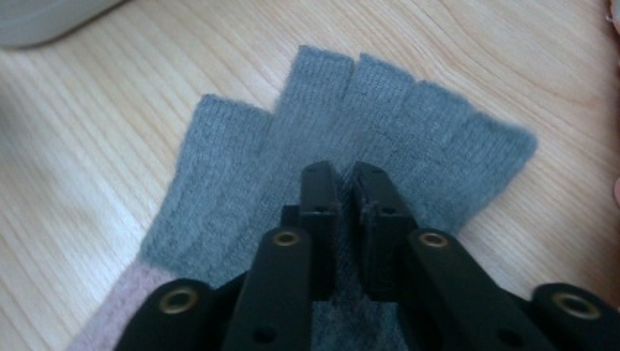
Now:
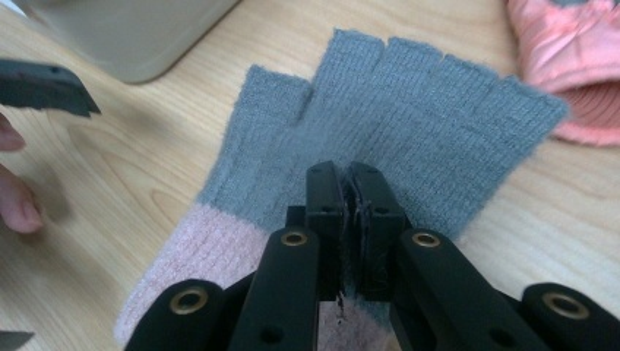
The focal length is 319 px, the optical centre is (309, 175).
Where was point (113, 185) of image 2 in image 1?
out of view
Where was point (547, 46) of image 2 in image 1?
out of view
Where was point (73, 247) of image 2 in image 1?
out of view
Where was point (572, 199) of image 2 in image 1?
out of view
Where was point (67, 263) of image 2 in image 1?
out of view
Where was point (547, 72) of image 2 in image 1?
out of view
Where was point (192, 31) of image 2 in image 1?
out of view
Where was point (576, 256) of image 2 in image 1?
out of view
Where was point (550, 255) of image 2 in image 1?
out of view
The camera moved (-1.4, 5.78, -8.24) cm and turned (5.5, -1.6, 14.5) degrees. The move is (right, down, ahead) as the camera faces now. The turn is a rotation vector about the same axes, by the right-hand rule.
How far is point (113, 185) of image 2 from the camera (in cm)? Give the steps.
In image 1: out of view, so can't triangulate
Depth by eye ≈ 19.5 cm
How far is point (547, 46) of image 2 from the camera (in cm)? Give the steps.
In image 1: out of view, so can't triangulate
Depth by eye ≈ 16.3 cm
